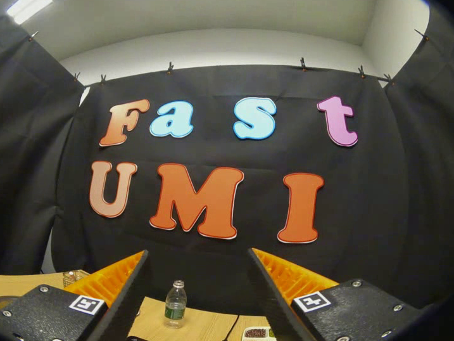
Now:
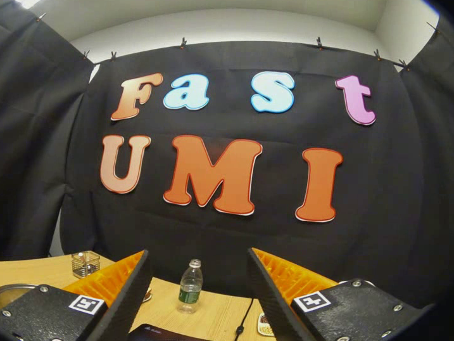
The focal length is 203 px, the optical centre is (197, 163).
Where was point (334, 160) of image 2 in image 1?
[314, 184]
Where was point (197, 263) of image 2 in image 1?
[180, 284]
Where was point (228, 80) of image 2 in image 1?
[212, 107]
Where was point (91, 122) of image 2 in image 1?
[81, 147]
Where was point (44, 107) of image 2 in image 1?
[36, 130]
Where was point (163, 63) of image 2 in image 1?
[150, 89]
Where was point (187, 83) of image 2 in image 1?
[172, 111]
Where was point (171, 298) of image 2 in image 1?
[158, 314]
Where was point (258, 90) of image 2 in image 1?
[241, 117]
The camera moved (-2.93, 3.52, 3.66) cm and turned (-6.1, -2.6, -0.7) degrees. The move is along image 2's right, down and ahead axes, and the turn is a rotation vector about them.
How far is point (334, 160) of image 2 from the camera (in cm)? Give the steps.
Match in image 1: (314, 184)
Lens distortion: too large to triangulate
Depth by eye ≈ 65.8 cm
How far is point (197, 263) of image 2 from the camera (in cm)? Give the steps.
Match in image 1: (180, 284)
Lens distortion: too large to triangulate
Depth by eye ≈ 49.9 cm
